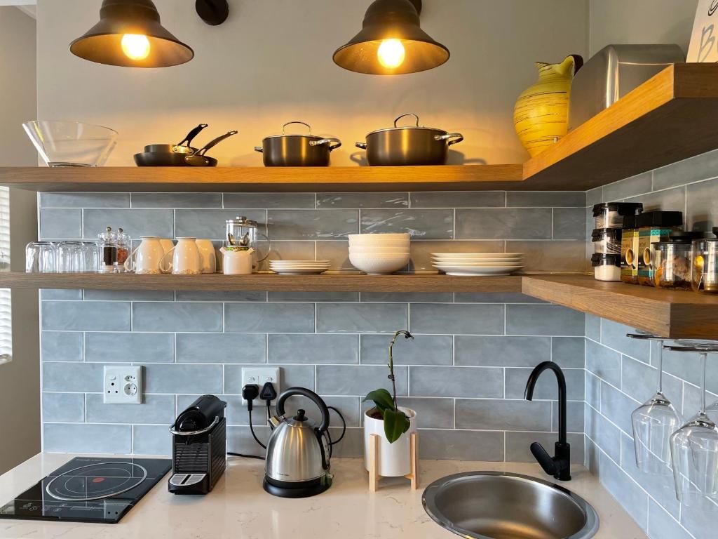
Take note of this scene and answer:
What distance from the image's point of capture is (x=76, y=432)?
1807 mm

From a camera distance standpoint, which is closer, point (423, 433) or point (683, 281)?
point (683, 281)

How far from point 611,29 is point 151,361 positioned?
1.79m

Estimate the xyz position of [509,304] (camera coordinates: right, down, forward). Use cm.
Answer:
(50, 12, 174)

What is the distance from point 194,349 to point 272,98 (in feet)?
2.96

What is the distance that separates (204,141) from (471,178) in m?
0.92

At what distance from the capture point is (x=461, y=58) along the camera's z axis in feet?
5.66

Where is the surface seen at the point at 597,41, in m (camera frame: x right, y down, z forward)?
(0.74, -0.71, 1.62)

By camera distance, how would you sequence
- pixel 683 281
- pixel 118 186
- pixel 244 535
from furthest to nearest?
1. pixel 118 186
2. pixel 244 535
3. pixel 683 281

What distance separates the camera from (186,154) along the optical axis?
1.57 meters

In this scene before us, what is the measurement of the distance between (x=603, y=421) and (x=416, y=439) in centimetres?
57

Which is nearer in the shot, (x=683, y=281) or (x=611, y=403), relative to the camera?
(x=683, y=281)

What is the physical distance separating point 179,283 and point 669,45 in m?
1.33

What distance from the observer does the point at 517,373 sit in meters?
1.74

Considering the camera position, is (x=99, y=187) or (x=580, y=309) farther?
(x=99, y=187)

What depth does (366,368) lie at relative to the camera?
1.76 meters

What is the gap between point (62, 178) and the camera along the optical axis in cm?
152

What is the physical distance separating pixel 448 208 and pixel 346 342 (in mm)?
571

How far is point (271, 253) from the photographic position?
5.81 ft

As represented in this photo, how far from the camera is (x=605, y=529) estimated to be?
1.33 meters

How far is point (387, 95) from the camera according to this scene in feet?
5.74

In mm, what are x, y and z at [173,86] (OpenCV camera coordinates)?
(-636, -626, 1779)

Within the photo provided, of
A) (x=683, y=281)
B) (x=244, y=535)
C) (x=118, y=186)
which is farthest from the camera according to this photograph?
(x=118, y=186)
